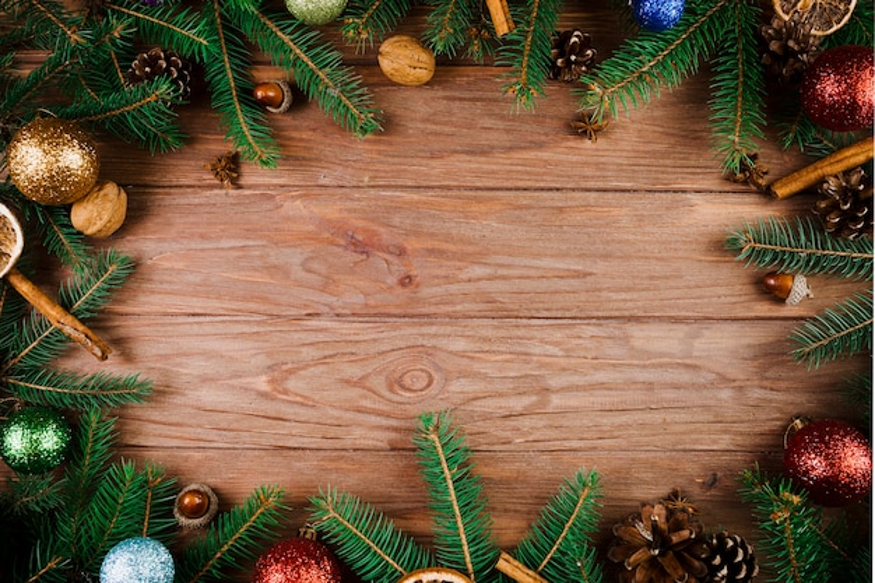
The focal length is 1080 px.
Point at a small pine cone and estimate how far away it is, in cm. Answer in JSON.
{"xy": [789, 48], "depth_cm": 74.0}
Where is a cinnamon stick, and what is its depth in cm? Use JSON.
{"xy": [823, 169], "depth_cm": 74.9}
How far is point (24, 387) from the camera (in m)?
0.745
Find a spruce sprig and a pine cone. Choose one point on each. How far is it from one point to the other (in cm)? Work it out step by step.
Spruce sprig: at (836, 332), depth ≈ 75.2 cm
Pine cone: at (846, 204), depth ≈ 73.9 cm
Gap across the image ≈ 8.8 cm
Depth gap = 75.2 − 73.9 = 1.3 cm
Distance = √(gap across the image² + depth gap²) = √(8.8² + 1.3²) = 8.9 cm
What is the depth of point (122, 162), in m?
0.777
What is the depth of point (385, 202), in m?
0.771
